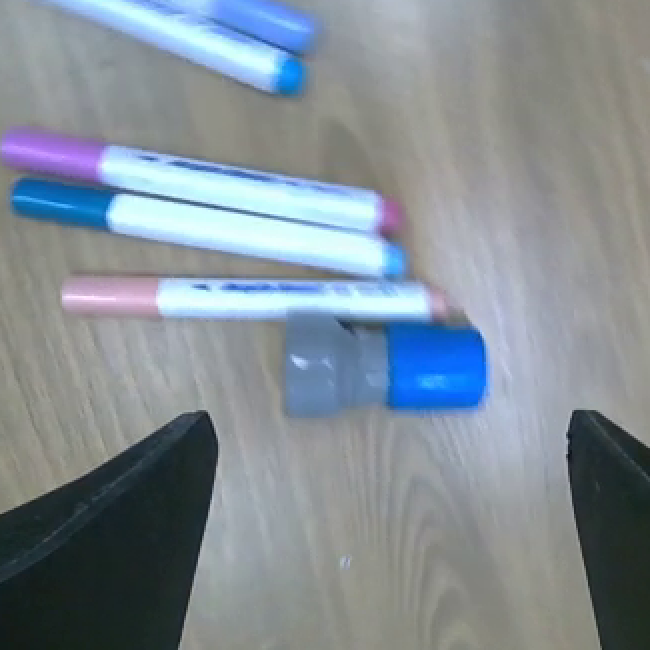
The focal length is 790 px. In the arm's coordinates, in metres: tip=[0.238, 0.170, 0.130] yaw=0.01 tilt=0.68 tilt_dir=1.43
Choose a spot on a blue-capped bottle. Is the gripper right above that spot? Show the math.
Blue-capped bottle: pixel (385, 367)
Going straight down, the gripper lands at: (362, 325)
Gap right in the picture ≈ 0.007 m
Gap up in the picture ≈ -0.011 m
Picture right, in the arm's axes = (cos(yaw), sin(yaw)) = (cos(0.01), sin(0.01)) = (1.000, 0.010)
Picture up, in the arm's axes = (-sin(yaw), cos(yaw)) = (-0.010, 1.000)
Move = gap right * picture right + gap up * picture up = 0.007 * (1.000, 0.010) + (-0.011) * (-0.010, 1.000) = (0.007, -0.011) m
New position = tip + move = (0.238, 0.170) + (0.007, -0.011) = (0.245, 0.159) m
Distance to move = sqrt(0.007^2 + (-0.011)^2) = 0.013 m
Lined up (within 0.02 m)? 0.013 < 0.02, so yes
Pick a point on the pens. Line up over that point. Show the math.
Pens: pixel (205, 225)
Going straight down, the gripper lands at: (362, 325)
Gap right in the picture ≈ -0.048 m
Gap up in the picture ≈ 0.032 m
Picture right, in the arm's axes = (cos(yaw), sin(yaw)) = (cos(0.01), sin(0.01)) = (1.000, 0.010)
Picture up, in the arm's axes = (-sin(yaw), cos(yaw)) = (-0.010, 1.000)
Move = gap right * picture right + gap up * picture up = -0.048 * (1.000, 0.010) + 0.032 * (-0.010, 1.000) = (-0.048, 0.032) m
New position = tip + move = (0.238, 0.170) + (-0.048, 0.032) = (0.190, 0.202) m
Distance to move = sqrt((-0.048)^2 + 0.032^2) = 0.058 m
Lined up before the move (within 0.02 m)? 0.058 >= 0.02, so no
